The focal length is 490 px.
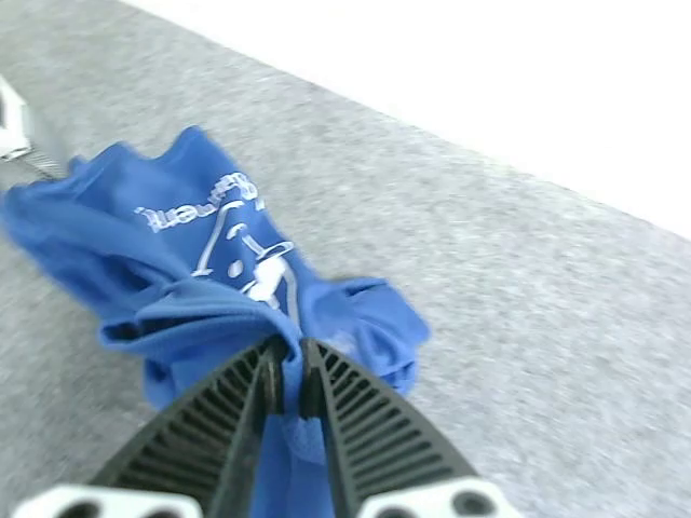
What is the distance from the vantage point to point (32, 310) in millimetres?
319

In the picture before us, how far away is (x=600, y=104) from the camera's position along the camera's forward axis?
0.401m

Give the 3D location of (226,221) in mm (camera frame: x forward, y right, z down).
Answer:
(321, -74, -21)

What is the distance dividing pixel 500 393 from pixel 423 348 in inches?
2.21

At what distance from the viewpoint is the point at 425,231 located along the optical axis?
39.2cm

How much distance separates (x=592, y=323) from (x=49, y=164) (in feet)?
1.417

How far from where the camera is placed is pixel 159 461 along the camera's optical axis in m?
0.084

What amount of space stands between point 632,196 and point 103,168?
0.426 m

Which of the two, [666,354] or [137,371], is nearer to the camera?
[137,371]

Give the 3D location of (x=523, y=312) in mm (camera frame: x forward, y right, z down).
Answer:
(360, 136, 43)

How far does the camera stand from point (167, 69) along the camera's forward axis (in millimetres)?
475

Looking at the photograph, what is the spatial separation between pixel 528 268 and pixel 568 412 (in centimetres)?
11.3

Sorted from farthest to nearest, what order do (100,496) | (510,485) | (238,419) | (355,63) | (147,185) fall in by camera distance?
(355,63) > (147,185) > (510,485) > (238,419) > (100,496)

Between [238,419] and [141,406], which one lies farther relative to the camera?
[141,406]

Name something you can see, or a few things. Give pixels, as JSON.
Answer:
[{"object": "cloth", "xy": [194, 260]}]

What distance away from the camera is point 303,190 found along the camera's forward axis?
1.309 feet

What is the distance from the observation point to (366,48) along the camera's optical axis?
450 mm

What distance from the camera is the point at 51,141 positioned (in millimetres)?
401
